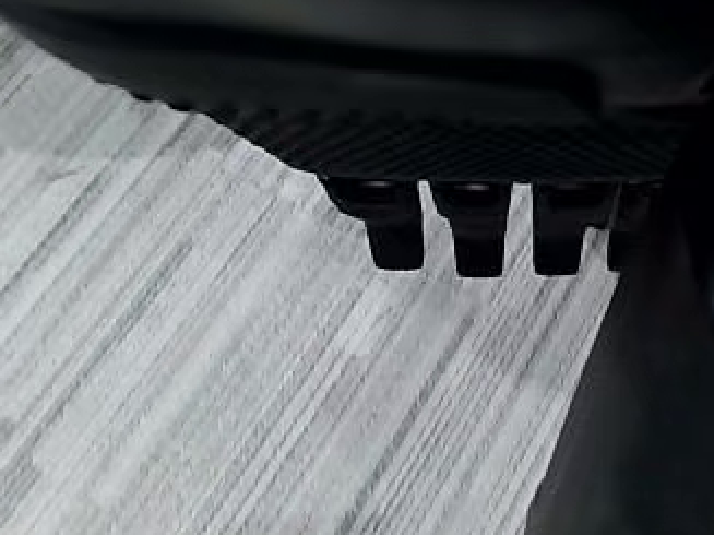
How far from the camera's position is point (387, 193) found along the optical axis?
13.3 cm

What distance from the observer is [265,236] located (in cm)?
74.1

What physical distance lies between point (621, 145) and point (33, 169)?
0.871 metres

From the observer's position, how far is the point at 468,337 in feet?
2.085

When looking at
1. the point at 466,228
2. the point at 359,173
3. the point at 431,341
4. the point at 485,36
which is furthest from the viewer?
the point at 431,341

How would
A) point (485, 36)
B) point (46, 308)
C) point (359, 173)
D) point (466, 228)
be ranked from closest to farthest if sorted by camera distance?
point (485, 36)
point (359, 173)
point (466, 228)
point (46, 308)

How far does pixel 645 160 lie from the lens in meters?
0.066

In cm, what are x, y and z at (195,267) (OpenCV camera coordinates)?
(-16.0, 0.3, 75.0)

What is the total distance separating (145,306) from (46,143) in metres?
0.242

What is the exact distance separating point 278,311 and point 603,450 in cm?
65.6

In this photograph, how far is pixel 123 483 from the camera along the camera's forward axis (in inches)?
26.38

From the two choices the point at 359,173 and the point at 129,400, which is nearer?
the point at 359,173

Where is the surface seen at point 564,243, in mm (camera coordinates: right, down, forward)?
(53, -7, 167)

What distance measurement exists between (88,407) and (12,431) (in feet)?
0.243

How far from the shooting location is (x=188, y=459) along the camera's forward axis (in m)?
0.663

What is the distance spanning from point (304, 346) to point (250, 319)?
0.065 meters

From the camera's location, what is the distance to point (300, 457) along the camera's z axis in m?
0.634

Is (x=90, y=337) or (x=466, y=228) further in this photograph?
(x=90, y=337)

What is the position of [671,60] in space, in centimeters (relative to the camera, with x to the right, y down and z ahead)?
(2.4, -1.6, 4.9)

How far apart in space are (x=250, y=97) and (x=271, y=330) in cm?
64.0

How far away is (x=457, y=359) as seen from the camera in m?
0.629

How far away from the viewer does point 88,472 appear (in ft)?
2.246

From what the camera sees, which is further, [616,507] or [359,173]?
[359,173]
